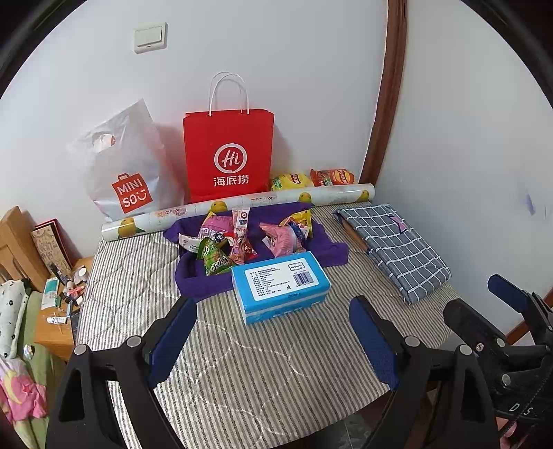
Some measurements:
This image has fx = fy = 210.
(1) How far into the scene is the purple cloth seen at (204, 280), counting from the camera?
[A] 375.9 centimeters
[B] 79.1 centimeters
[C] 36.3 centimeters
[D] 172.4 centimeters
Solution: C
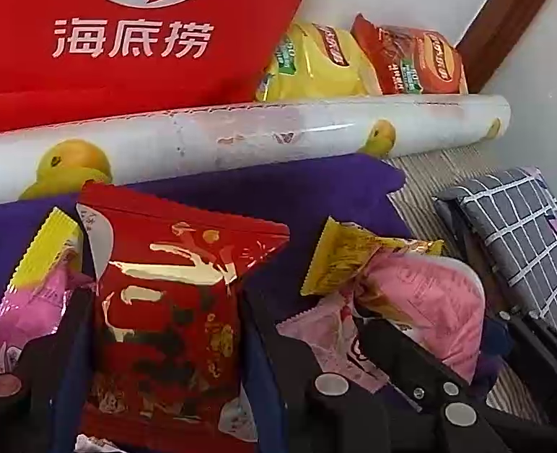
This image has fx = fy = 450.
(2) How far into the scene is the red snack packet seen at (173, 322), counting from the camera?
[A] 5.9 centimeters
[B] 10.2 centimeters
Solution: B
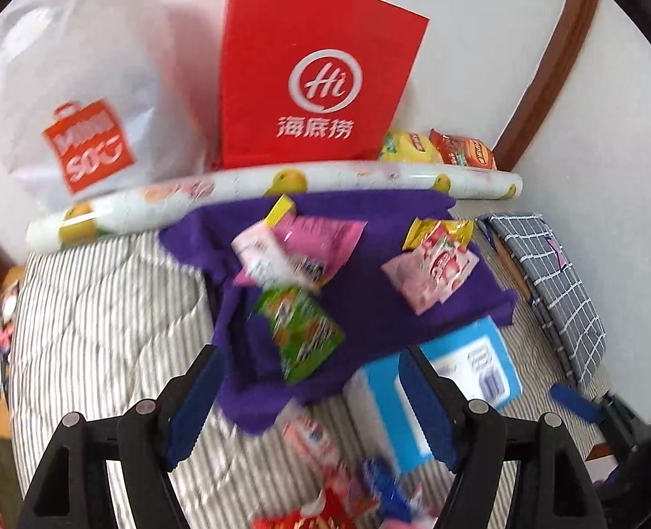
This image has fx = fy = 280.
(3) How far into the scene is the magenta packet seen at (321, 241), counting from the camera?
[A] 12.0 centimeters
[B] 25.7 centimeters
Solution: B
